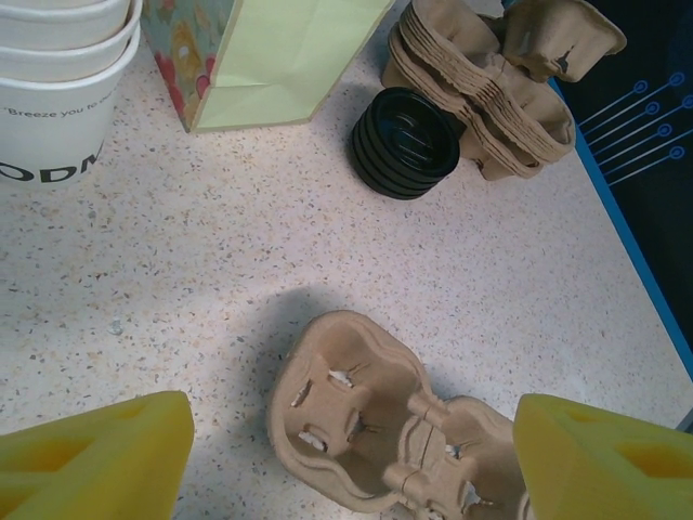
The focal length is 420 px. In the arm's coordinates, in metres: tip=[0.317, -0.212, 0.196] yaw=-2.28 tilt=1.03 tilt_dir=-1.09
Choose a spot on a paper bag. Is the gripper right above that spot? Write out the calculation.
Paper bag: pixel (242, 62)
Spot straight below the gripper: (180, 441)
Error right in the image ≈ -0.016 m (as if seen from straight overhead; perspective puts the point's pixel right of the landing spot)
Error up in the image ≈ 0.212 m
Image right, in the arm's axes = (cos(yaw), sin(yaw)) = (cos(-2.28), sin(-2.28)) = (-0.651, -0.759)
Image up, in the arm's axes = (-sin(yaw), cos(yaw)) = (0.759, -0.651)
Move = error right × image right + error up × image up = -0.016 × (-0.651, -0.759) + 0.212 × (0.759, -0.651) = (0.171, -0.126) m
New position = tip + move = (0.317, -0.212) + (0.171, -0.126) = (0.488, -0.338) m
Distance to move = √(0.171² + (-0.126)²) = 0.212 m
Lined up (within 0.02 m)? 0.212 ≥ 0.02, so no
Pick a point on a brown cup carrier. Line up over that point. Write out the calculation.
Brown cup carrier: pixel (559, 38)
Spot straight below the gripper: (180, 441)
Error right in the image ≈ 0.237 m
Error up in the image ≈ 0.331 m
Image right, in the arm's axes = (cos(yaw), sin(yaw)) = (cos(-2.28), sin(-2.28)) = (-0.651, -0.759)
Image up, in the arm's axes = (-sin(yaw), cos(yaw)) = (0.759, -0.651)
Move = error right × image right + error up × image up = 0.237 × (-0.651, -0.759) + 0.331 × (0.759, -0.651) = (0.097, -0.395) m
New position = tip + move = (0.317, -0.212) + (0.097, -0.395) = (0.414, -0.607) m
Distance to move = √(0.097² + (-0.395)²) = 0.407 m
Already lined up (within 0.02 m)? 0.407 ≥ 0.02, so no
